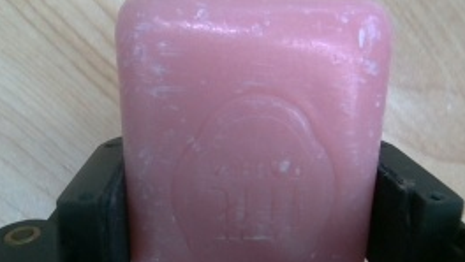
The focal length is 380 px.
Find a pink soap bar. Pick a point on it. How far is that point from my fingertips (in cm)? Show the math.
Where the fingertips would meet: pixel (251, 173), depth ≈ 11.2 cm
Pink soap bar: pixel (254, 69), depth ≈ 6.5 cm
Ahead = object depth - fingertip depth = 6.5 - 11.2 = -4.7 cm
Right of the fingertips ≈ -0.3 cm
Down from the fingertips ≈ -2.0 cm
Total distance = √(ahead² + right² + down²) = √((-4.7)² + (-0.3)² + (-2.0)²) = 5.1 cm
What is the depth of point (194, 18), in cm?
6.3
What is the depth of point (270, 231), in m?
0.073
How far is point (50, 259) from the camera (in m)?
0.060
